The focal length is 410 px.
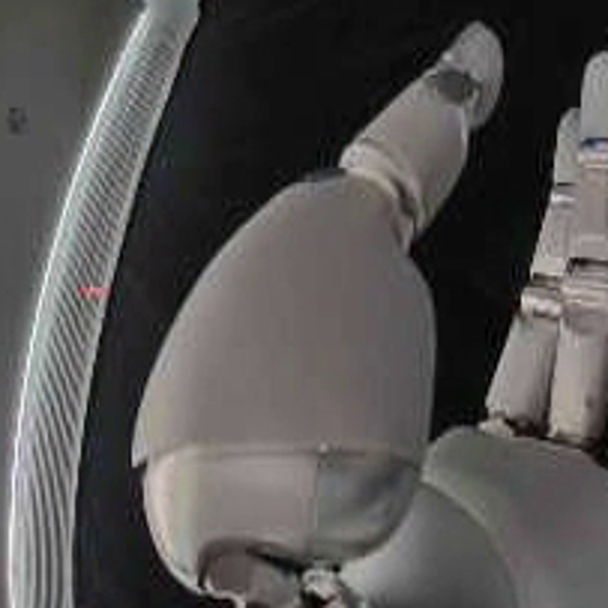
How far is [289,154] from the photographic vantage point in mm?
1024

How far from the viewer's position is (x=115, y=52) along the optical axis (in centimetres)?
145.6

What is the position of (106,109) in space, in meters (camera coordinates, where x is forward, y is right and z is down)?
(1.466, -0.796, -0.533)

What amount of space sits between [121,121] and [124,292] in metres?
0.506

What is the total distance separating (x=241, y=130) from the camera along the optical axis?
3.938 ft

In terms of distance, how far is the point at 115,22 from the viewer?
4.704 feet

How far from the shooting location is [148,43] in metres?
1.543

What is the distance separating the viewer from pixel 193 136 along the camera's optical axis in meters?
1.398

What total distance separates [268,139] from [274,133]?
0.024 m

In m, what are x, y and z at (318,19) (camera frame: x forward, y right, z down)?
(1.066, 0.006, -0.643)

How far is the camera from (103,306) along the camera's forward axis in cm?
152.4

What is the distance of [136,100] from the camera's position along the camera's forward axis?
5.065 feet

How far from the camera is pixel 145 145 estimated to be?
5.225 ft

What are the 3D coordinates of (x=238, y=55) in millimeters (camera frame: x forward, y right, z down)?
(1325, -265, -658)
